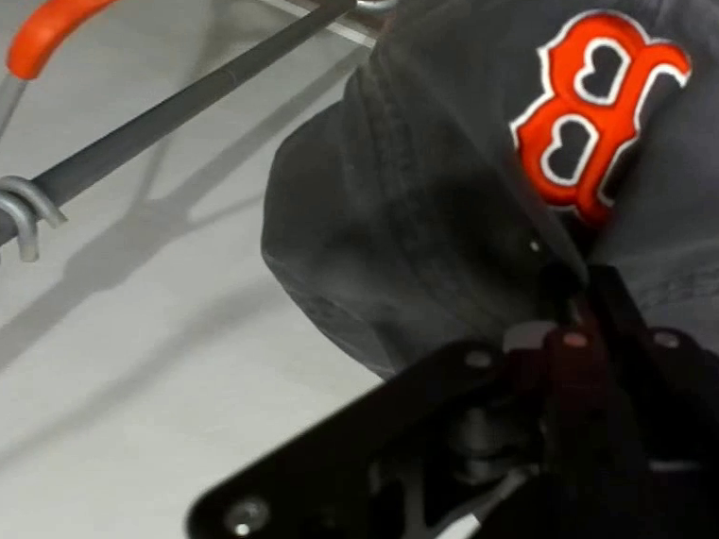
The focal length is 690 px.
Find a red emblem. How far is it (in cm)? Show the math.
Position in the image: (591, 113)
Opposite edges: (538, 193), (637, 23)
Size in the image = √((637 - 538)² + (193 - 23)²) = 197 px
Real size ≈ 5.0 cm
Depth = focal length · real size / size in the image = 690 · 5.0 / 197 = 17.5 cm
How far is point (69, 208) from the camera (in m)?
0.723
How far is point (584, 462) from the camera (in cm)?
8.8
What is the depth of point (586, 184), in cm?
17.8
